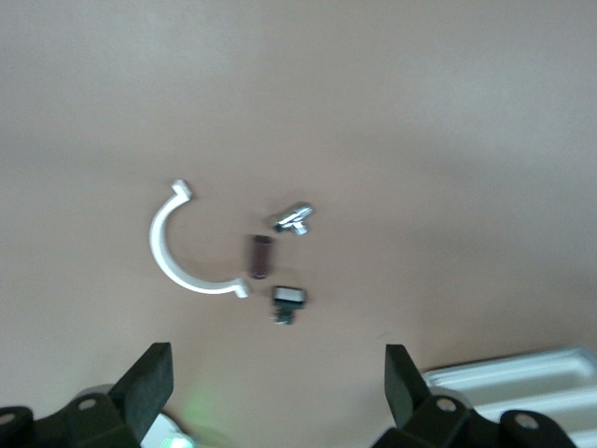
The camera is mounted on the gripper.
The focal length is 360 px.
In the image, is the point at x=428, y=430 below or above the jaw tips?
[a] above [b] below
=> b
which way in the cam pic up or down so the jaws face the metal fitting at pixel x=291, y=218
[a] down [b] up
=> b
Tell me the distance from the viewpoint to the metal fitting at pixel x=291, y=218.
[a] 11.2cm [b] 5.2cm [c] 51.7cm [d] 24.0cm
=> c
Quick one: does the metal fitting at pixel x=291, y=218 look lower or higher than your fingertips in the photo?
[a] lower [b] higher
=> b
